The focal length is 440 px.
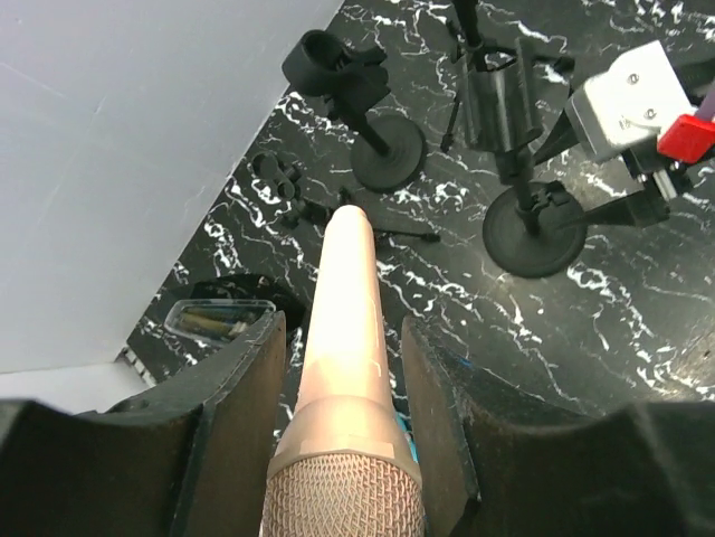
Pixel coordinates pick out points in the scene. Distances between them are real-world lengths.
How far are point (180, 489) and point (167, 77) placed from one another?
61.3 cm

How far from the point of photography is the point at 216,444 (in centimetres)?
7.2

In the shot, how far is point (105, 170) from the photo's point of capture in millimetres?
577

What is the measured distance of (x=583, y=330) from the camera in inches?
19.31

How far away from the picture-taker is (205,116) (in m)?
0.638

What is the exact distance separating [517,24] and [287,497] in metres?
0.635

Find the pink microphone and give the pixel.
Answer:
(346, 269)

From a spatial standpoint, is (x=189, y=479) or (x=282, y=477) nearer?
(x=189, y=479)

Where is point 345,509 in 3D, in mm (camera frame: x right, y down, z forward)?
(-1, 54, 99)

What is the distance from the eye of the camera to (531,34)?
551mm

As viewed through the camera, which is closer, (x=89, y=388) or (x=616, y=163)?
(x=616, y=163)

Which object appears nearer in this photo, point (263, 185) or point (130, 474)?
point (130, 474)

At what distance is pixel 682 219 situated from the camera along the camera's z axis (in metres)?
0.463

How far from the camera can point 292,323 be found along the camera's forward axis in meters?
0.634

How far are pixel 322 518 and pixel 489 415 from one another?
0.178 ft

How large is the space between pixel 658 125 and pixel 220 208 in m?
0.635

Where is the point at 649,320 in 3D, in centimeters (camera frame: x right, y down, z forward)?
(32.3, 5.2, 46.5)

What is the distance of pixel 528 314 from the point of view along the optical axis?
51.6cm
